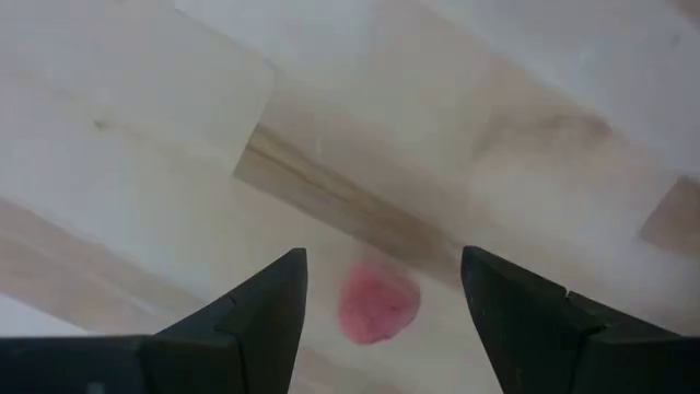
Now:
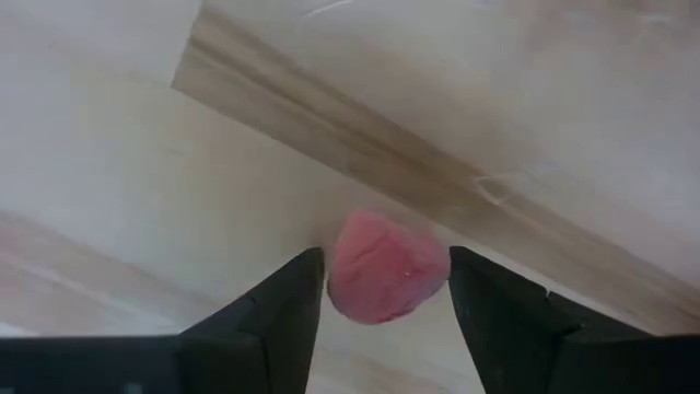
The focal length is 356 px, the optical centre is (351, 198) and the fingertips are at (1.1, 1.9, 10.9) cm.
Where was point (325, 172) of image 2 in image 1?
[334, 233]
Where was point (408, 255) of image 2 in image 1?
[393, 294]
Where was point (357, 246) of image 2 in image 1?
[354, 286]
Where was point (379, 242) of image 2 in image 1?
[371, 284]
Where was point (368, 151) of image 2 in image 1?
[367, 220]
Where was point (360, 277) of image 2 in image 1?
[356, 309]
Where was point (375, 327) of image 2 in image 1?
[366, 347]
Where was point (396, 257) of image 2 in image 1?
[384, 295]
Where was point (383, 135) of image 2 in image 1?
[378, 209]
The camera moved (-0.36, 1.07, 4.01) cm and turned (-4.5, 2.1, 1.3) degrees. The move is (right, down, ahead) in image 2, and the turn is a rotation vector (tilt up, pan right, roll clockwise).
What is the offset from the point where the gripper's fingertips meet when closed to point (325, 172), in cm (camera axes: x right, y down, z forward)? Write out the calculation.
Match in image 1: (334, 233)
Lens distortion: small
With the camera's turn undone = (334, 233) rotated by (4.5, -2.1, -1.3) degrees = (321, 206)
Shift in y = 206 - 172 = 34 px
Pixels from centre = 206 - 198 = 8 px
Depth = (focal length * move down - pixels from centre * move ahead) / shift = (356 * 1.07 - 8 * 4.01) / 34 = (380.92 - 32.08) / 34 = 348.84 / 34 = 10.3 cm
Right of the camera = (x - centre x) * depth / focal length = (325 - 351) * 10.3 / 356 = -0.8 cm
Down from the camera = (y - centre y) * depth / focal length = (172 - 198) * 10.3 / 356 = -0.8 cm
Offset = (right, down, depth) - fingertips = (-0.8, -0.8, 10.3) - (1.1, 1.9, 10.9) = (-1.9, -2.7, -0.6) cm
Between the fingers? no
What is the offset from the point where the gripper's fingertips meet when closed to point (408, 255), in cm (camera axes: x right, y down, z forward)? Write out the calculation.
Match in image 1: (393, 294)
Lens distortion: small
With the camera's turn undone = (393, 294) rotated by (4.5, -2.1, -1.3) degrees = (381, 263)
Shift in x = 381 - 408 = -27 px
Pixels from centre = 381 - 351 = 30 px
Depth = (focal length * move right - pixels from centre * move ahead) / shift = (356 * (-0.36) - 30 * 4.01) / (-27) = (-128.16 - 120.3) / (-27) = -248.46 / (-27) = 9.2 cm
Right of the camera = (x - centre x) * depth / focal length = (408 - 351) * 9.2 / 356 = 1.5 cm
Down from the camera = (y - centre y) * depth / focal length = (255 - 198) * 9.2 / 356 = 1.5 cm
Offset = (right, down, depth) - fingertips = (1.5, 1.5, 9.2) - (1.1, 1.9, 10.9) = (0.4, -0.4, -1.7) cm
Between the fingers? yes
